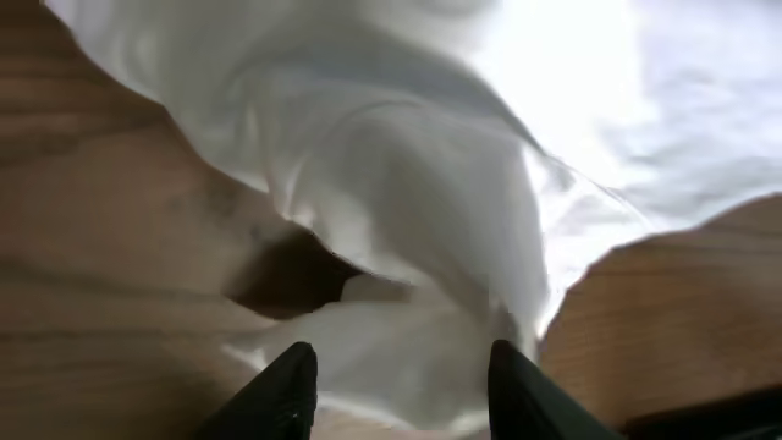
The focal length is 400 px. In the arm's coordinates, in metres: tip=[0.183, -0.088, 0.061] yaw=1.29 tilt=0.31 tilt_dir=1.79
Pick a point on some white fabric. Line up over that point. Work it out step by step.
White fabric: pixel (364, 104)
Spot straight below the gripper: (347, 263)
Offset right in the image ≈ 0.008 m
Offset up in the image ≈ 0.058 m
Image right, in the arm's axes = (cos(yaw), sin(yaw)) = (cos(1.29), sin(1.29)) = (0.277, 0.961)
Image up, in the arm's axes = (-sin(yaw), cos(yaw)) = (-0.961, 0.277)
Move = offset right × image right + offset up × image up = 0.008 × (0.277, 0.961) + 0.058 × (-0.961, 0.277) = (-0.054, 0.024) m
Target = tip + move = (0.183, -0.088) + (-0.054, 0.024) = (0.129, -0.064) m
Length of the move = √((-0.054)² + 0.024²) = 0.059 m
Lined up to begin with (within 0.02 m)? 0.059 ≥ 0.02, so no
